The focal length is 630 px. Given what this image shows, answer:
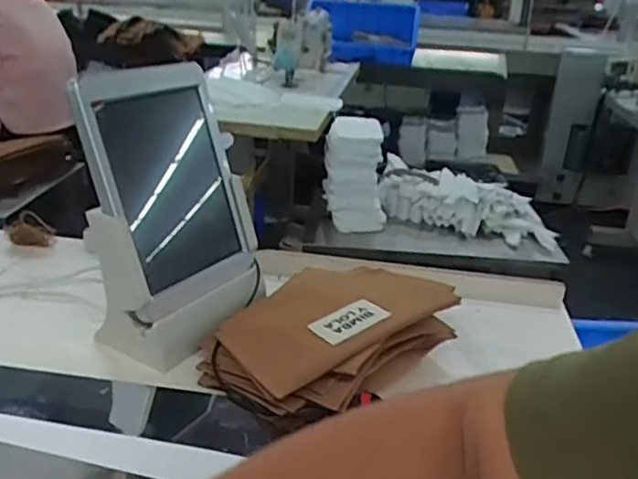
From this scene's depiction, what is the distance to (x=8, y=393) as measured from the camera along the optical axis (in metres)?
0.48

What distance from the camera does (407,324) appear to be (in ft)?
1.66

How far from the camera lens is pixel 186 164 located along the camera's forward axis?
596mm

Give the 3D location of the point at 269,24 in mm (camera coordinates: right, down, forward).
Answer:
(-200, -865, 2526)

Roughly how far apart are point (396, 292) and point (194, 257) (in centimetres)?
18.7

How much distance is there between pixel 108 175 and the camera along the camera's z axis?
1.691 feet

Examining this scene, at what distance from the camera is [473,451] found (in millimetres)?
293

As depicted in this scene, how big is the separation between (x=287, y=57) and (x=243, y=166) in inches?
17.65

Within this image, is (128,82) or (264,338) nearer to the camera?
(264,338)

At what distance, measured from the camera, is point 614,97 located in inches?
98.94

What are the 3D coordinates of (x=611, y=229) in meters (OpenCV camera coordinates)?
(1.238, -0.041, 2.663)

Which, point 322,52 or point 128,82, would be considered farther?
point 322,52

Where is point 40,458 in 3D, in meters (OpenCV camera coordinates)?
(-0.185, 0.146, 0.418)

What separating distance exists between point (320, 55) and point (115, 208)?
6.954 feet

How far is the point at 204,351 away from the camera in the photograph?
55.1 cm

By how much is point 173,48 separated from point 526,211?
1759 millimetres

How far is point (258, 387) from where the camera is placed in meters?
0.48

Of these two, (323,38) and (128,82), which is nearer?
(128,82)

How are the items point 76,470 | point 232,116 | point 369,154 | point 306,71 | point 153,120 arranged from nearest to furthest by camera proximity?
point 76,470 → point 153,120 → point 369,154 → point 232,116 → point 306,71

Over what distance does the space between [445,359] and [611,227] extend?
2.37 metres

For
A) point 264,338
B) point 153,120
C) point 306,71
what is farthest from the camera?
point 306,71

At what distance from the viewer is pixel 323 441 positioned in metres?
0.28

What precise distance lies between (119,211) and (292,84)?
6.141 feet
